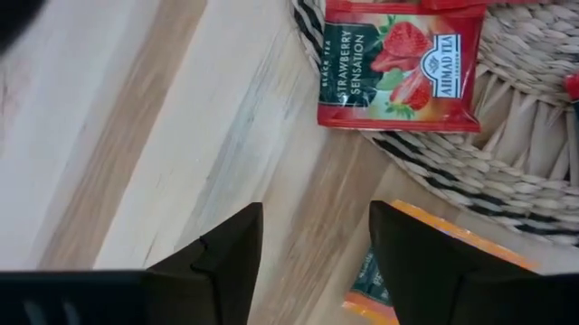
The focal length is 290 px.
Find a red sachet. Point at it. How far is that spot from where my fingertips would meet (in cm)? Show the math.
Where the fingertips would meet: pixel (318, 217), depth ≈ 11.0 cm
Red sachet: pixel (396, 66), depth ≈ 14.0 cm
Forward = object depth − fingertip depth = 14.0 − 11.0 = 3.0 cm
Right of the fingertips ≈ 4.1 cm
Down from the fingertips ≈ -6.7 cm
Straight-line distance = √(forward² + right² + down²) = √(3.0² + 4.1² + (-6.7)²) = 8.4 cm
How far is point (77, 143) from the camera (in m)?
0.173
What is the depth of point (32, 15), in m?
0.174
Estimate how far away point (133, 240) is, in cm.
17.0
